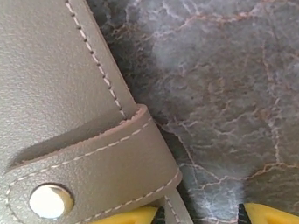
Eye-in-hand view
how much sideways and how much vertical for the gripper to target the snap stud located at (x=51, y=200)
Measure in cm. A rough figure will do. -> 3 cm to the left, 2 cm up.
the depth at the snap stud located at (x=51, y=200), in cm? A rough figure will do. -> 8 cm.
